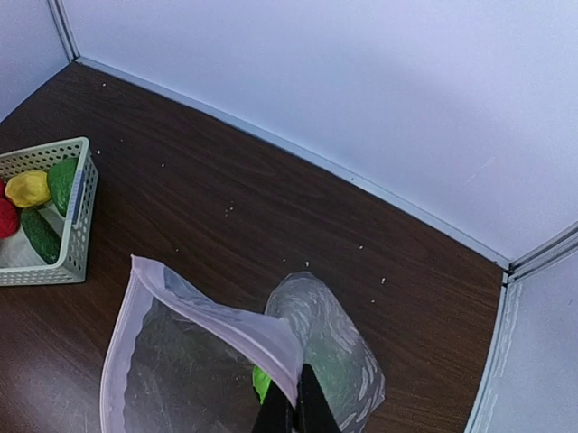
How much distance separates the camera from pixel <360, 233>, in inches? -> 17.9
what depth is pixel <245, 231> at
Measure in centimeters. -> 43.1
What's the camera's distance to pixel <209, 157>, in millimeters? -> 486
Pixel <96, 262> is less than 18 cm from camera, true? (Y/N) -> N
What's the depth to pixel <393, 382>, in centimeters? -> 35.1
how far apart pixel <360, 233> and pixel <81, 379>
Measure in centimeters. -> 45.1
